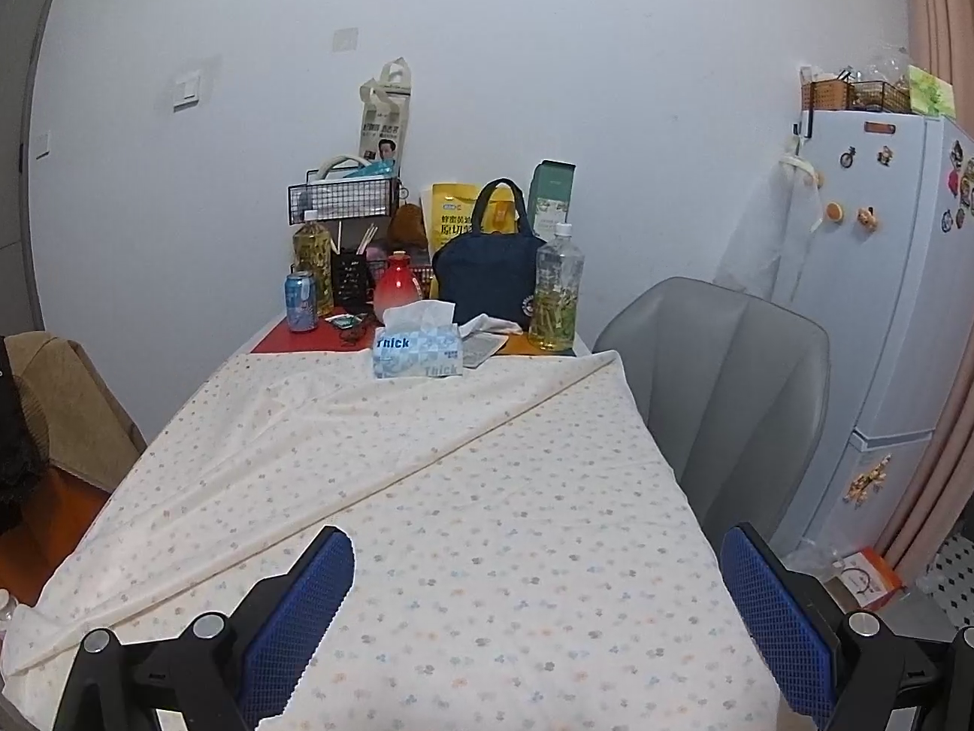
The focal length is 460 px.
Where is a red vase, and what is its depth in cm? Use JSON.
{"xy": [397, 286], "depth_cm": 84.8}
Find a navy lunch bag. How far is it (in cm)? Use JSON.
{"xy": [488, 268], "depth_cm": 85.9}
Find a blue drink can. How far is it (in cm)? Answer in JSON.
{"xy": [302, 301], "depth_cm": 81.1}
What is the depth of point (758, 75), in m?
1.010
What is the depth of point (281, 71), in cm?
84.5
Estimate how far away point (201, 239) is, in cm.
100.6
